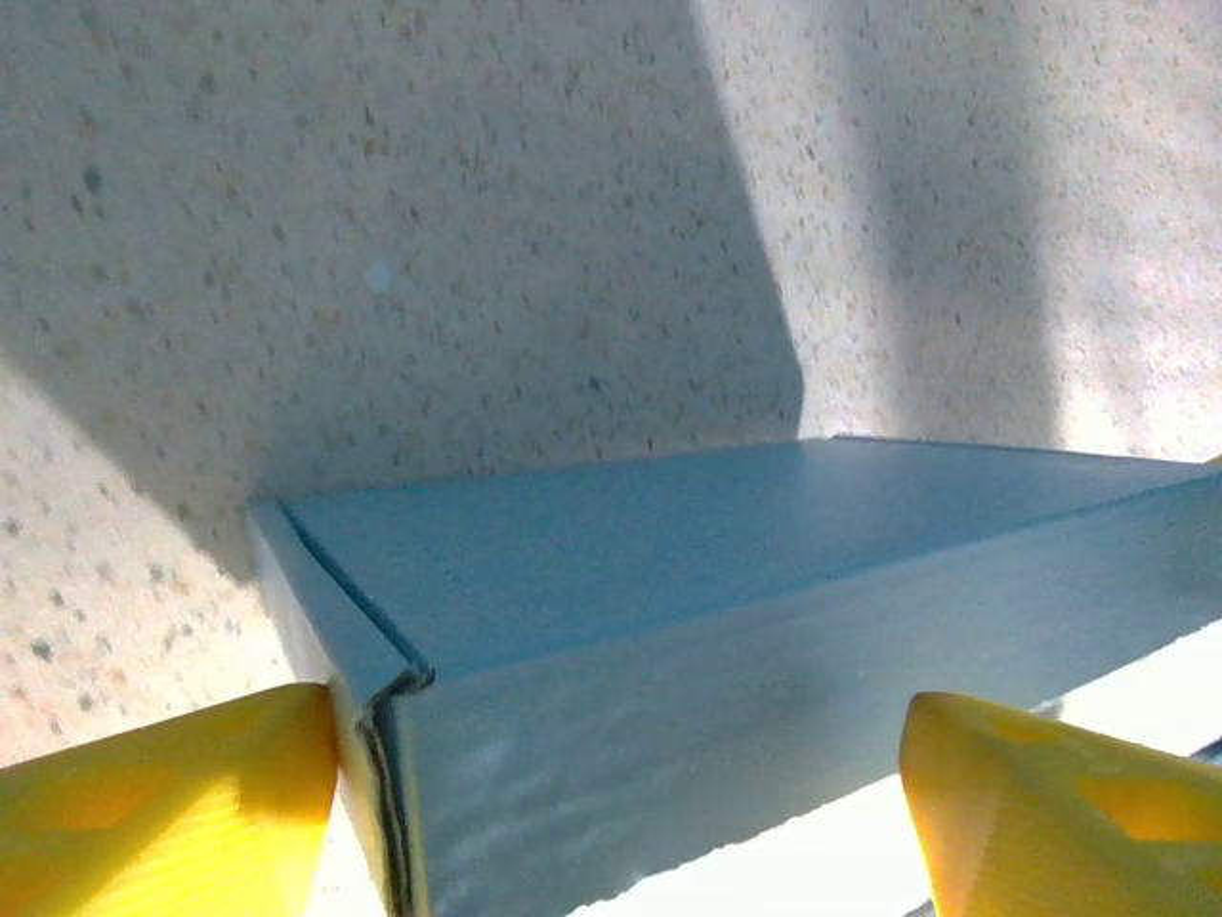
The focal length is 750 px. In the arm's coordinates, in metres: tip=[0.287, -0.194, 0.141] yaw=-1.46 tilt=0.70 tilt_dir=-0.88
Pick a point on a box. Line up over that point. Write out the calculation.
Box: at (726, 574)
Spot straight below the gripper: (621, 730)
Offset right in the picture ≈ 0.022 m
Offset up in the picture ≈ 0.016 m
Picture right, in the arm's axes = (cos(yaw), sin(yaw)) = (cos(-1.46), sin(-1.46)) = (0.111, -0.994)
Picture up, in the arm's axes = (-sin(yaw), cos(yaw)) = (0.994, 0.111)
Move = offset right × picture right + offset up × picture up = 0.022 × (0.111, -0.994) + 0.016 × (0.994, 0.111) = (0.018, -0.020) m
Goal = tip + move = (0.287, -0.194) + (0.018, -0.020) = (0.305, -0.214) m
Length of the move = √(0.018² + (-0.020)²) = 0.027 m
Lined up already (within 0.02 m)? 0.027 ≥ 0.02, so no
